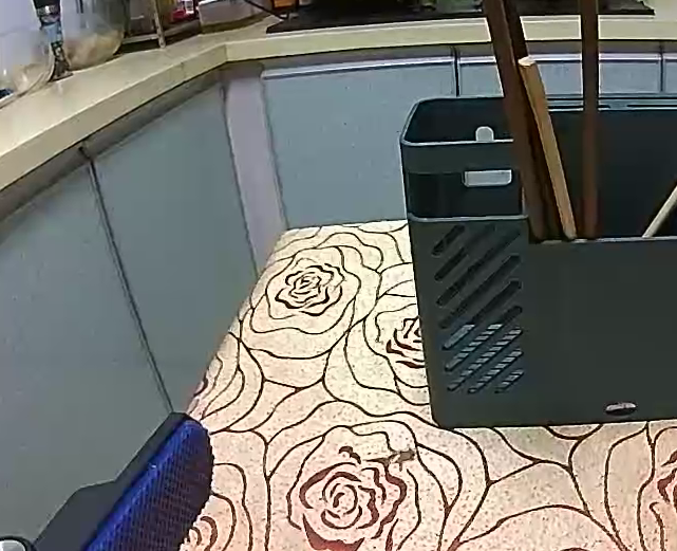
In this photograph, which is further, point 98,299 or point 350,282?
point 98,299

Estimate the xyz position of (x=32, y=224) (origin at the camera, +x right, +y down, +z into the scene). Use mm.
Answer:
(-371, -55, 720)

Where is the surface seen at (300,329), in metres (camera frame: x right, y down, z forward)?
(-0.028, 0.038, 0.467)

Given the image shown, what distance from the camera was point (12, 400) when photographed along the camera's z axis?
0.675 meters

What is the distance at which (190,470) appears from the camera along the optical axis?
0.099 meters

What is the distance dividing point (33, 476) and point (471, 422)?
587mm

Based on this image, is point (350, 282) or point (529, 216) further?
point (350, 282)

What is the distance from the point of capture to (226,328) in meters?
1.250

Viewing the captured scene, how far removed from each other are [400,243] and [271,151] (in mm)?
749

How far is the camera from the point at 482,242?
0.291m

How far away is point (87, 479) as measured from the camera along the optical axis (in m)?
0.796

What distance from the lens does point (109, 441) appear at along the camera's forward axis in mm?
854

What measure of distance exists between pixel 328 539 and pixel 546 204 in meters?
0.187

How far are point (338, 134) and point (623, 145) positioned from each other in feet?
3.094

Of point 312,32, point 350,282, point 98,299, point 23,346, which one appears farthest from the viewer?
point 312,32

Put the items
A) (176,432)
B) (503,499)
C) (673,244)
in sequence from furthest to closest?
(503,499)
(673,244)
(176,432)

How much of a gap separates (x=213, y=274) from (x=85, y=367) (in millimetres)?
415

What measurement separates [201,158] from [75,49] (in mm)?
383

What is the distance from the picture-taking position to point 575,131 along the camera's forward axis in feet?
0.961

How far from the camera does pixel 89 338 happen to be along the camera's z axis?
0.826 metres

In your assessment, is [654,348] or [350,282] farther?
[350,282]

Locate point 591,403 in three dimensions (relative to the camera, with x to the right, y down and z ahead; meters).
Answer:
(0.133, 0.070, 0.324)

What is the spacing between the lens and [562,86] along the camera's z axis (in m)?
1.051
